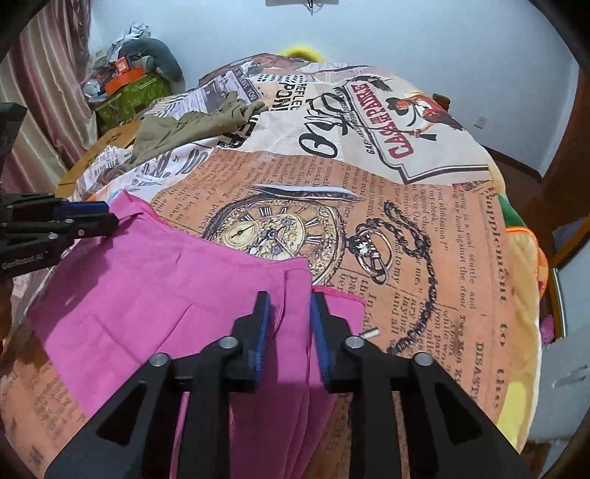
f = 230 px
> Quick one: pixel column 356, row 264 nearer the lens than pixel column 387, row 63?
yes
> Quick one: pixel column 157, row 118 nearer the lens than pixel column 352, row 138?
no
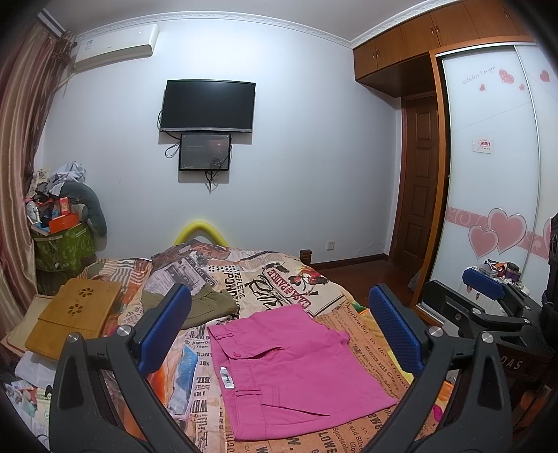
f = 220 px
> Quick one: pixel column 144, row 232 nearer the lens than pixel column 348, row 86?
yes
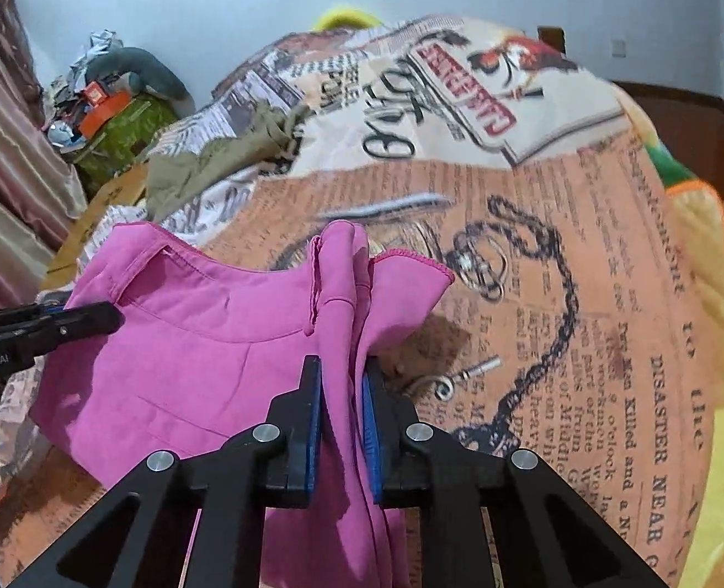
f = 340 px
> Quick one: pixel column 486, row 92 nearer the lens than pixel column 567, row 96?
no
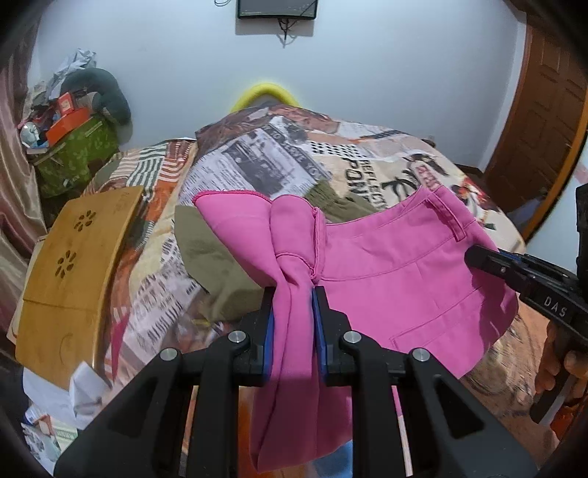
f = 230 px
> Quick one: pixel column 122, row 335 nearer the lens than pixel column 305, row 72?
yes
